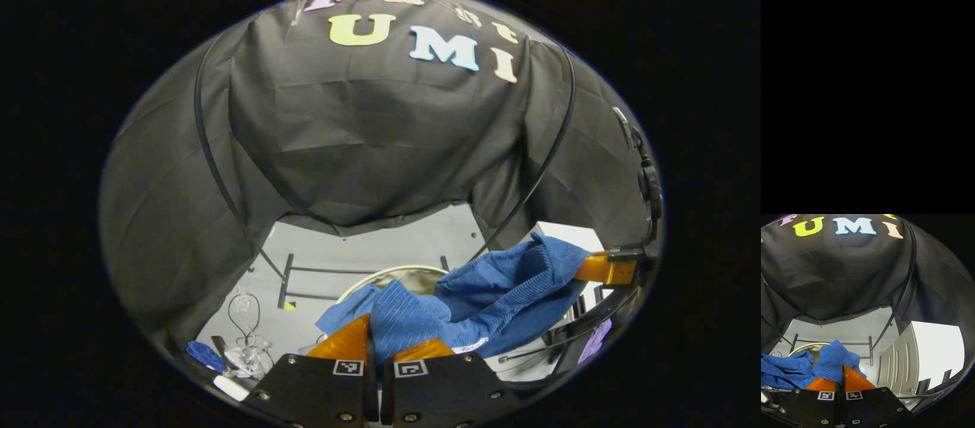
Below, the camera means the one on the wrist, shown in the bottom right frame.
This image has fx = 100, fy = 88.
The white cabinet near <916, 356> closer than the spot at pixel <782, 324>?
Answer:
Yes
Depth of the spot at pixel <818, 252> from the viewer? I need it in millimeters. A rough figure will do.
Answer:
515
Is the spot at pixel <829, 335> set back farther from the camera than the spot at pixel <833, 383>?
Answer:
Yes
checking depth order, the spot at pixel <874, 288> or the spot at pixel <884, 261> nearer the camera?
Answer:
spot at pixel <884, 261>
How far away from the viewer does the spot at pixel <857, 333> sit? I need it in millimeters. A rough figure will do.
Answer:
1039
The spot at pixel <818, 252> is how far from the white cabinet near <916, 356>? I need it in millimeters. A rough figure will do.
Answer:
1001
